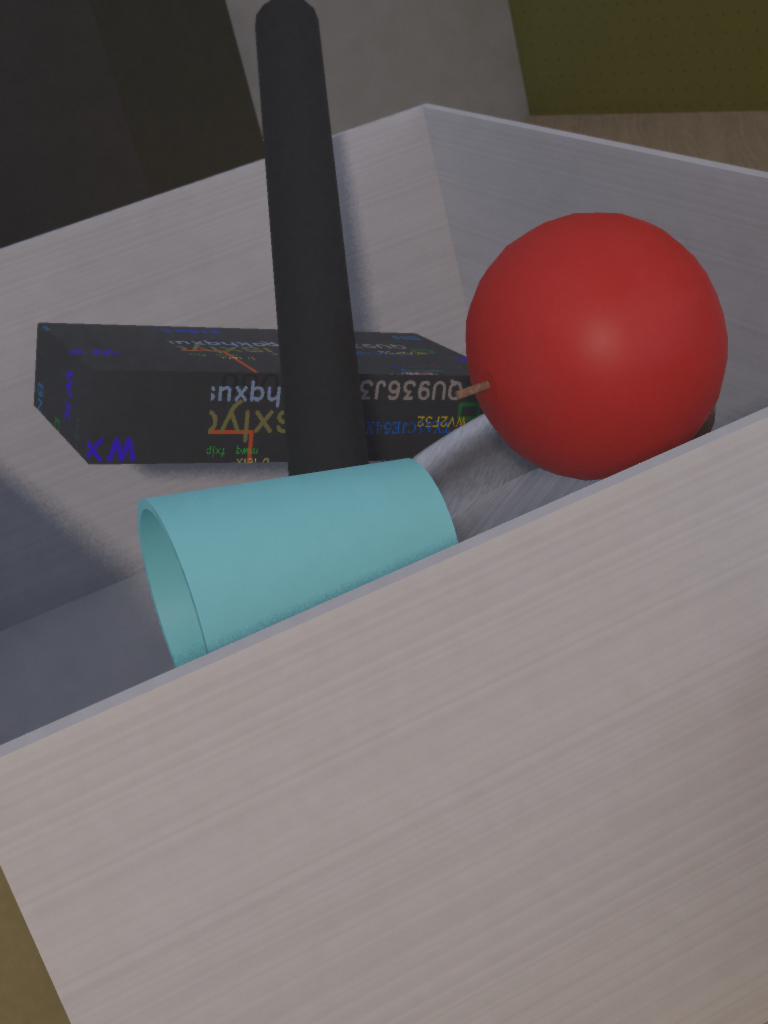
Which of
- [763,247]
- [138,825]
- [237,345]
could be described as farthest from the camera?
[237,345]

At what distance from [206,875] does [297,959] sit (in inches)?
1.31

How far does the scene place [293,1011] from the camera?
12.97 inches

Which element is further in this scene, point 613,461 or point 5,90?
point 5,90

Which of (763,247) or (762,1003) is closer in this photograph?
(762,1003)

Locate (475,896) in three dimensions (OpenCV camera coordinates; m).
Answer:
(0.021, 0.088, 0.341)

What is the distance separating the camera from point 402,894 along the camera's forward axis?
332mm

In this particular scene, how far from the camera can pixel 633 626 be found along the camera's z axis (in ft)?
1.10

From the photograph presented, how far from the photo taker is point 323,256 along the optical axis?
49.6 cm

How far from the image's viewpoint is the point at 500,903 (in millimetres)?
345

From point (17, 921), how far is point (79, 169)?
55.03 inches

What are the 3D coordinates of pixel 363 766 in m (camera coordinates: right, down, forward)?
(-0.004, 0.054, 0.316)

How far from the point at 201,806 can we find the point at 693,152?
3844 mm

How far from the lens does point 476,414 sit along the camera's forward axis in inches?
23.86

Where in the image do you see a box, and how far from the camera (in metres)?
(229, 392), 0.556 metres

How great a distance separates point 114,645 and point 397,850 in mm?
354

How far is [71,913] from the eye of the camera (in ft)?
0.98

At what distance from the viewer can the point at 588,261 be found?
0.41 metres
